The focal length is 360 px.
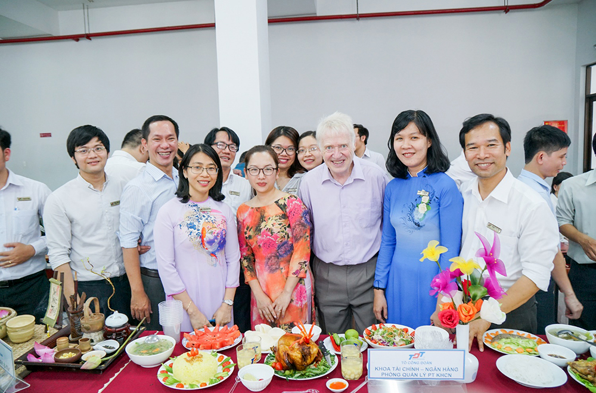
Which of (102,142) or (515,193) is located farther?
(102,142)

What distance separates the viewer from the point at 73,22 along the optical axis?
6.14 metres

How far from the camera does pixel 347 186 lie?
237cm

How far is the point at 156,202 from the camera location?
247cm

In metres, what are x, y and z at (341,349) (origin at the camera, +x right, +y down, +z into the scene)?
(0.18, 0.64, 1.51)

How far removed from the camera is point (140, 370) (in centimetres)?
157

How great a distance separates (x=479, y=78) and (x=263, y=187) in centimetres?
477

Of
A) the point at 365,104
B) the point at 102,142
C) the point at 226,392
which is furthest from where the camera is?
the point at 365,104

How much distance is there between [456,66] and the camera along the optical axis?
18.2 ft

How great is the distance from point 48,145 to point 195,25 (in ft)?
11.1

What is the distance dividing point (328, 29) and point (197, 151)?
434 cm

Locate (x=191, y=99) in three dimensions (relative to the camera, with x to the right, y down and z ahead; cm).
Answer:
(-176, -161, 603)

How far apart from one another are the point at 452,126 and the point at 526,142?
121 inches

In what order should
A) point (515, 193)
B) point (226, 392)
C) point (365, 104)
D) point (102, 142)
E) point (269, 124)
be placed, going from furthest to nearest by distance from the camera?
1. point (365, 104)
2. point (269, 124)
3. point (102, 142)
4. point (515, 193)
5. point (226, 392)

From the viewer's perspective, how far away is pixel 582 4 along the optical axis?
5.21m

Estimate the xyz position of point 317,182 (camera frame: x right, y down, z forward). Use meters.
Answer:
(0.13, -0.09, 2.44)

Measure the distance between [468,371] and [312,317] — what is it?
115 cm

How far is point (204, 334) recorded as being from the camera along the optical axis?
5.63 feet

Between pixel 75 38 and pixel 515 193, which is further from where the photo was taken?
pixel 75 38

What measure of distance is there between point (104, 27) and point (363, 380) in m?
6.82

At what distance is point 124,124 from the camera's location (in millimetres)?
6219

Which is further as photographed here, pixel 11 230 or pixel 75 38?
pixel 75 38

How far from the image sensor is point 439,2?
5.49 metres
